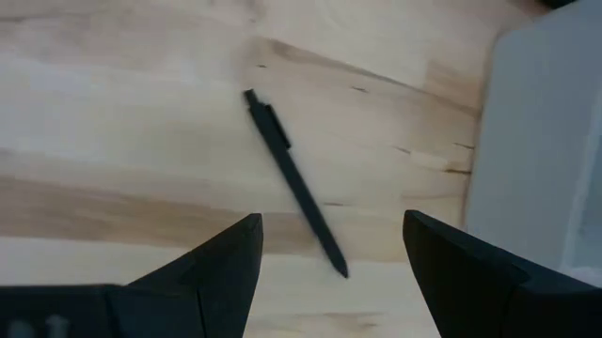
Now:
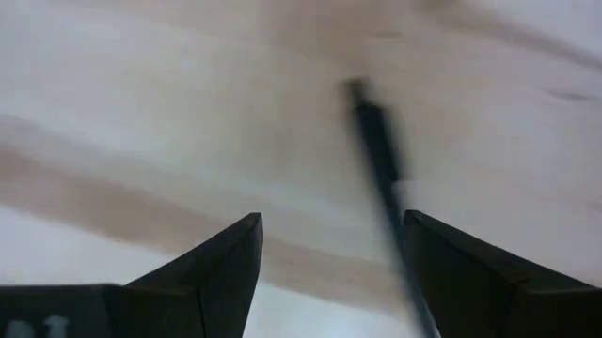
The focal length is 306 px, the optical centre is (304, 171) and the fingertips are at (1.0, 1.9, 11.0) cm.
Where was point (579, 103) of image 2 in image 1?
[367, 93]
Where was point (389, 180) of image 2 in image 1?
[285, 149]
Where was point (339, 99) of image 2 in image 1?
[240, 104]
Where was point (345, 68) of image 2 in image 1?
[238, 86]
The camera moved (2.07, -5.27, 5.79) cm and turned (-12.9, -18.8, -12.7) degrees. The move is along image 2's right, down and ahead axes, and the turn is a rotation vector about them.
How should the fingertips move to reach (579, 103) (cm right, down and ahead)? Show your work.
In image 1: (367, 93)
Lens distortion: small
With the camera's turn undone = (367, 93) rotated by (12.9, 18.8, 12.7) degrees = (525, 28)
Disparity in y = 28 - 103 = -75 px
Pixels from centre = 28 - 171 = -143 px
Depth = (focal length × move down - pixels from centre × move ahead) / disparity = (306 × (-5.27) - (-143) × 5.79) / (-75) = (-1612.62 - (-827.97)) / (-75) = -784.65 / (-75) = 10.5 cm
Right of the camera ≈ 9.6 cm
Down from the camera ≈ -2.3 cm
From the fingertips = (right, down, depth) - fingertips = (9.6, -2.3, 10.5) - (1.0, 1.9, 11.0) = (8.6, -4.2, -0.5) cm
Between the fingers? no
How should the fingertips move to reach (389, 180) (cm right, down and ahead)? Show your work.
In image 1: (285, 149)
Lens distortion: small
With the camera's turn undone = (285, 149) rotated by (12.9, 18.8, 12.7) degrees = (403, 83)
Disparity in y = 83 - 180 = -97 px
Pixels from centre = 83 - 171 = -88 px
Depth = (focal length × move down - pixels from centre × move ahead) / disparity = (306 × (-5.27) - (-88) × 5.79) / (-97) = (-1612.62 - (-509.52)) / (-97) = -1103.1 / (-97) = 11.4 cm
Right of the camera = (x - centre x) × depth / focal length = (389 - 304) × 11.4 / 306 = 3.2 cm
Down from the camera = (y - centre y) × depth / focal length = (180 - 171) × 11.4 / 306 = 0.3 cm
From the fingertips = (right, down, depth) - fingertips = (3.2, 0.3, 11.4) - (1.0, 1.9, 11.0) = (2.2, -1.6, 0.4) cm
Between the fingers? maybe
